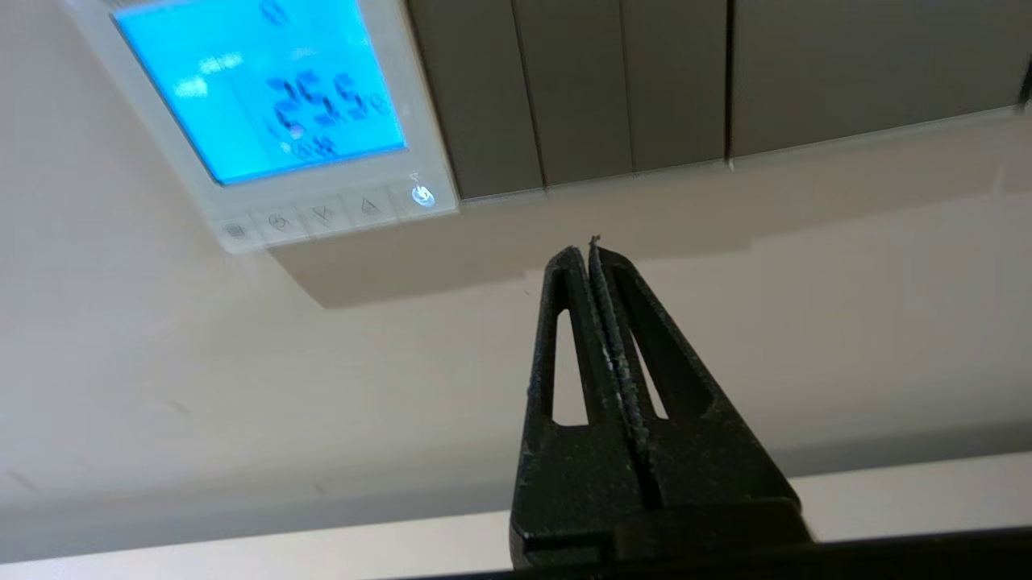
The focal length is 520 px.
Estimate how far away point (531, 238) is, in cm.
18.9
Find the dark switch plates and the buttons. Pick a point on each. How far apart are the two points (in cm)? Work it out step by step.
Dark switch plates: at (581, 80), depth ≈ 14.2 cm
Buttons: at (323, 215), depth ≈ 16.4 cm
Offset in the image plane ≈ 8.6 cm
Depth offset = 16.4 − 14.2 = 2.2 cm
Straight-line distance = √(offset in the image plane² + depth offset²) = √(8.6² + 2.2²) = 8.9 cm
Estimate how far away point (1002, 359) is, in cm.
23.8
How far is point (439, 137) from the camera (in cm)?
14.9
